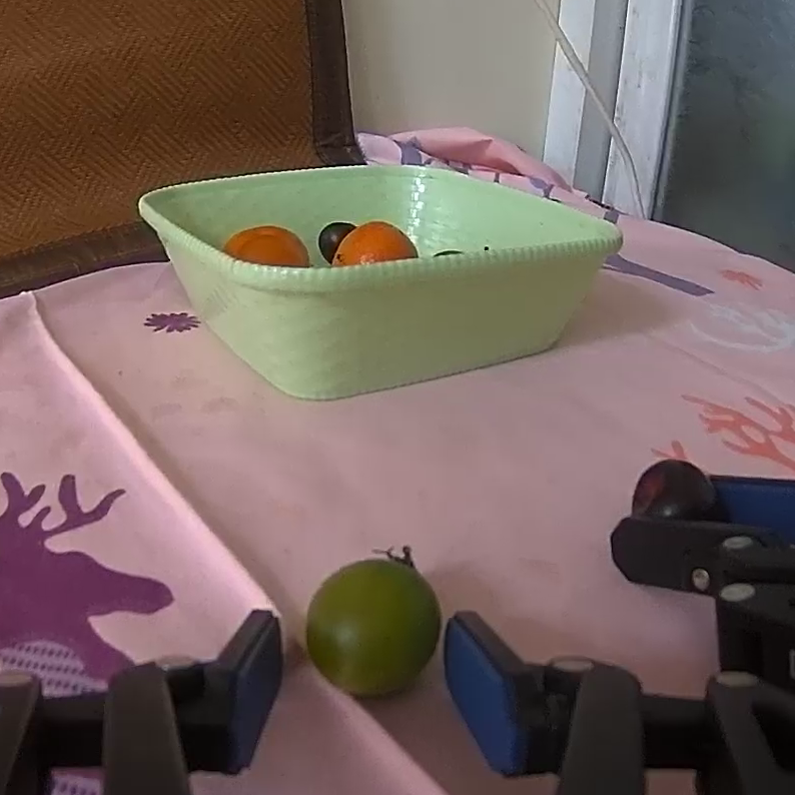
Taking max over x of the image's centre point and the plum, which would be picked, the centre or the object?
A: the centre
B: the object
B: the object
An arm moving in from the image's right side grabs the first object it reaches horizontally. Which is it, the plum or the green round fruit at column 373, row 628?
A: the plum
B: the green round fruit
A: the plum
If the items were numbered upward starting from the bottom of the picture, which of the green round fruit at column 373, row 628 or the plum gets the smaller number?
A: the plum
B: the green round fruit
B: the green round fruit
